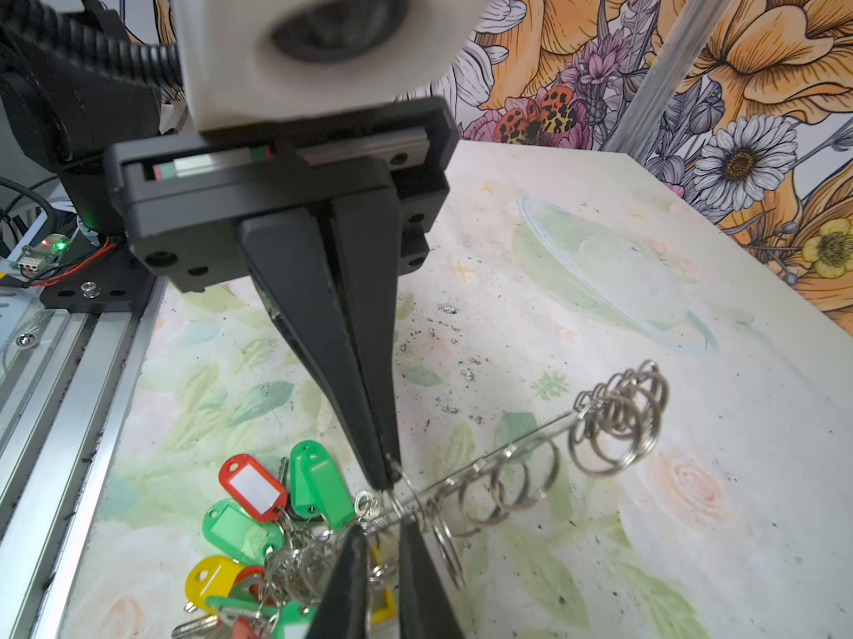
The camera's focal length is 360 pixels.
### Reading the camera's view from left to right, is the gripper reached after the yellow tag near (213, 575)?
yes

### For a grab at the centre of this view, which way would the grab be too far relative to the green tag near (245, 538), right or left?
right

